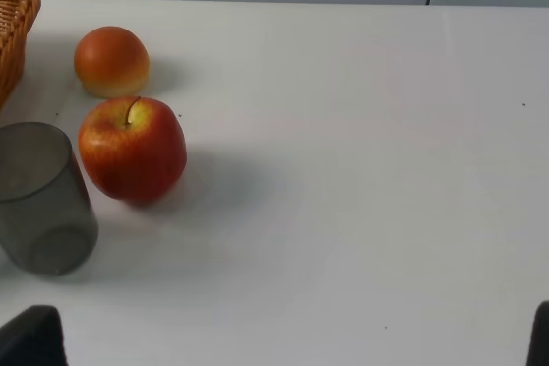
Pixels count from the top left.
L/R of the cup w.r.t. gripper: Left
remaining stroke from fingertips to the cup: 22 centimeters
